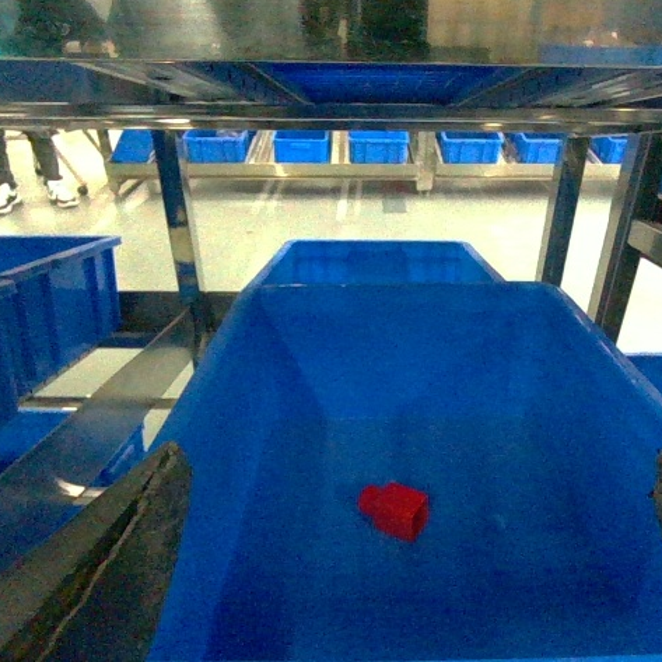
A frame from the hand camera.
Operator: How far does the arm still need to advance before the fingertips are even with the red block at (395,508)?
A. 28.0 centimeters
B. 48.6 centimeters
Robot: A
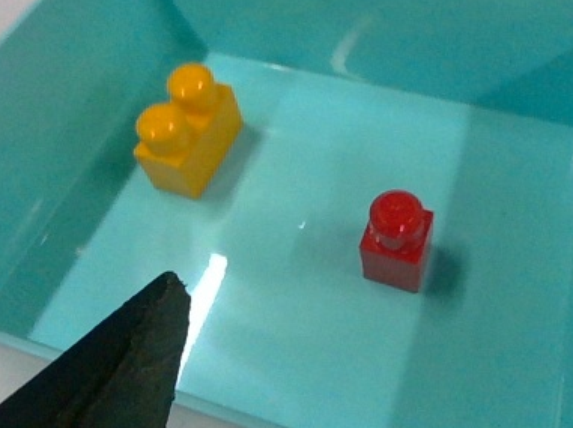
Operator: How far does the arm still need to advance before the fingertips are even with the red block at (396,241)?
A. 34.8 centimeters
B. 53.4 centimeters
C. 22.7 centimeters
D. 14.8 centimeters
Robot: D
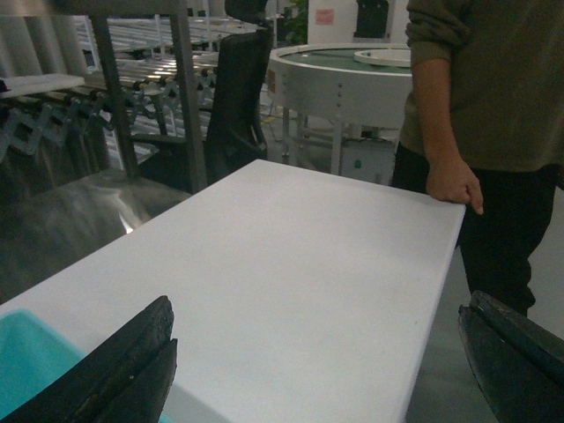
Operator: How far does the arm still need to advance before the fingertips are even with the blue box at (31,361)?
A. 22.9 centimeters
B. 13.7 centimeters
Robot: B
